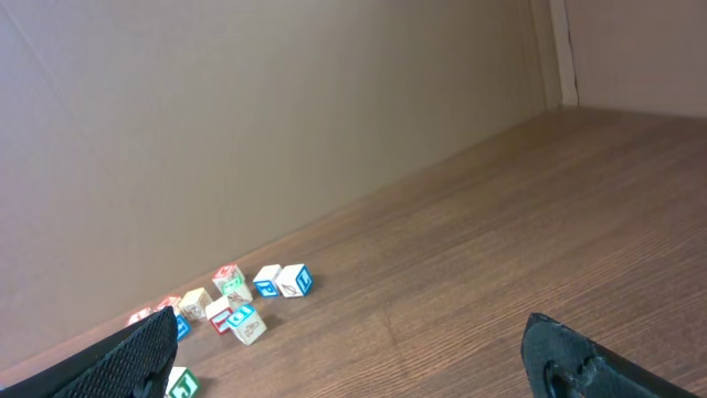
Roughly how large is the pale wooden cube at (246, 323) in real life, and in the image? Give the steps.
Actual span ≈ 4.0 cm
Edges: (235, 312), (259, 336)
Span in the image = √((259 - 235)² + (336 - 312)²) = 34 px
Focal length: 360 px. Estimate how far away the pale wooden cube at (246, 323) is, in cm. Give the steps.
Distance = focal length × actual span / span in the image = 360 × 4.0 / 34 = 42.4 cm
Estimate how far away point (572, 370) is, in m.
0.07
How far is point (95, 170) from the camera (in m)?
0.55
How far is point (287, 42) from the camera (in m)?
0.55
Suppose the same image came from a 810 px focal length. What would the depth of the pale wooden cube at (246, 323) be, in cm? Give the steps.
Distance = focal length × actual span / span in the image = 810 × 4.0 / 34 = 95.3 cm
